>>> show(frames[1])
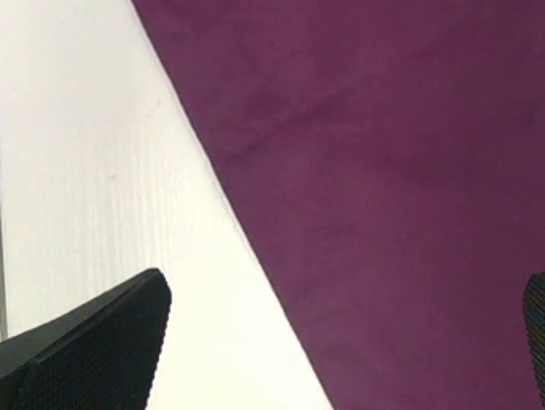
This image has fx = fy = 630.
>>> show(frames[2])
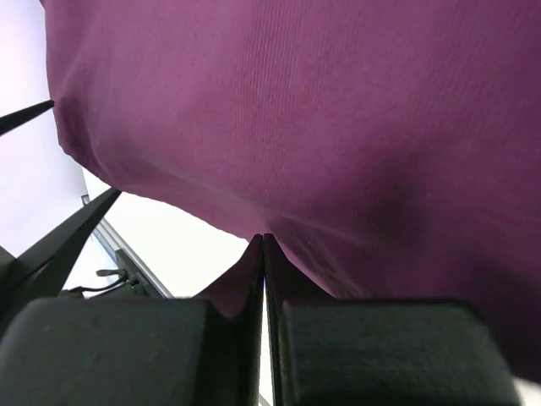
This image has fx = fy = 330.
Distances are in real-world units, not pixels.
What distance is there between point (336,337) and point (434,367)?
Around 0.9 cm
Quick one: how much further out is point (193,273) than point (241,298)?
Around 22.4 cm
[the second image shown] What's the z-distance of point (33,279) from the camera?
Around 16.0 cm
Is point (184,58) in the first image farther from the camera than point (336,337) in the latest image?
Yep
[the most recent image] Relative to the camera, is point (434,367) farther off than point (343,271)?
Nope
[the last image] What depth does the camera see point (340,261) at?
Around 11.1 cm
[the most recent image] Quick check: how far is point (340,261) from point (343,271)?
Around 0.5 cm
